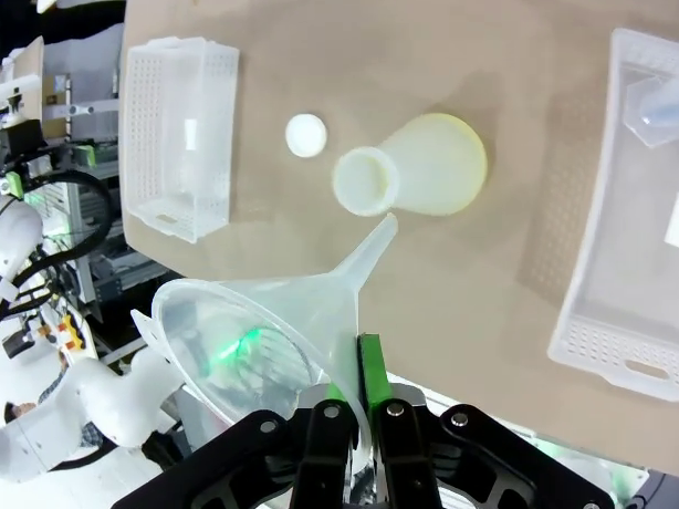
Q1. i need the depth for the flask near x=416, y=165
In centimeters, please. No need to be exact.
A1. 27 cm

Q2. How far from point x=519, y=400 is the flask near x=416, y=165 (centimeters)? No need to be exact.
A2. 32 cm

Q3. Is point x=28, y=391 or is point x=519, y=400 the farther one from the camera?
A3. point x=28, y=391

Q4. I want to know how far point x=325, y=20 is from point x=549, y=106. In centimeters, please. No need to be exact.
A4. 27 cm

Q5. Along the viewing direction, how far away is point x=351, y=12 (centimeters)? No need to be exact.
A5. 40 cm

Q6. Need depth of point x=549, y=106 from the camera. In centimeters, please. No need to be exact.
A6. 33 cm

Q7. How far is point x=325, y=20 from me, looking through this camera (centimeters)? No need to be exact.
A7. 42 cm

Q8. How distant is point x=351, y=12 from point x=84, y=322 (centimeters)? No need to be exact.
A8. 177 cm

